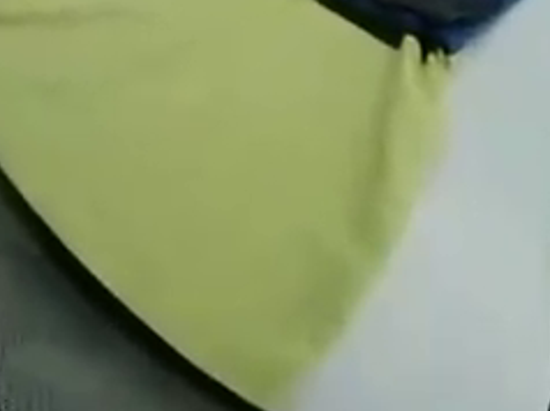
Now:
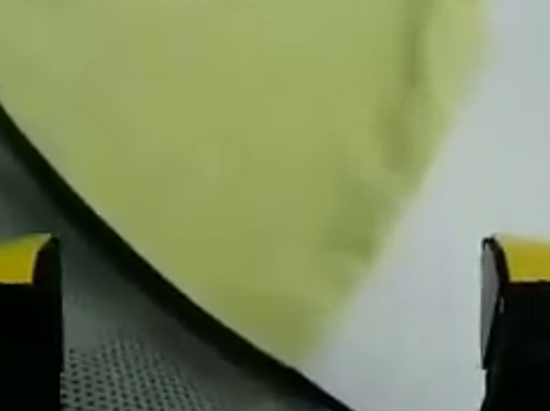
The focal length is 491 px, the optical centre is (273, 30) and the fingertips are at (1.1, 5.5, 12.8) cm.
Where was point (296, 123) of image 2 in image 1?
[276, 210]
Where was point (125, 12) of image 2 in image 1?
[124, 105]
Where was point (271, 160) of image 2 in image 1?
[254, 241]
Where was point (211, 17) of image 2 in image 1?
[201, 114]
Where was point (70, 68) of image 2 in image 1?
[75, 152]
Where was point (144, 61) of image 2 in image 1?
[141, 150]
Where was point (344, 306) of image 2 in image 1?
[318, 365]
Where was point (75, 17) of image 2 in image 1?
[78, 107]
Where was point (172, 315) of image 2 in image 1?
[164, 368]
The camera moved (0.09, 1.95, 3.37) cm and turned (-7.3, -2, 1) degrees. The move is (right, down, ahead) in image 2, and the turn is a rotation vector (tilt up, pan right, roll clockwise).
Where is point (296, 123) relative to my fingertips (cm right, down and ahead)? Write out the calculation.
Match in image 1: (276, 210)
Lens distortion: too large to triangulate
Depth ~ 20.8 cm
Right of the camera = (x - centre x) * depth / focal length = (296 - 273) * 20.8 / 491 = 1.0 cm
Down from the camera = (y - centre y) * depth / focal length = (123 - 30) * 20.8 / 491 = 3.9 cm
From the fingertips = (right, down, depth) - fingertips = (1.0, 3.9, 20.8) - (1.1, 5.5, 12.8) = (-0.1, -1.6, 8.0) cm
Would closing now pinch that exact spot? no
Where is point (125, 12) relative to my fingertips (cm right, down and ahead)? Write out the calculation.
Match in image 1: (124, 105)
Lens distortion: too large to triangulate
Depth ~ 25.1 cm
Right of the camera ~ -7.8 cm
Down from the camera ~ -1.0 cm
From the fingertips = (right, down, depth) - fingertips = (-7.8, -1.0, 25.1) - (1.1, 5.5, 12.8) = (-8.9, -6.5, 12.3) cm
Would closing now pinch that exact spot? no
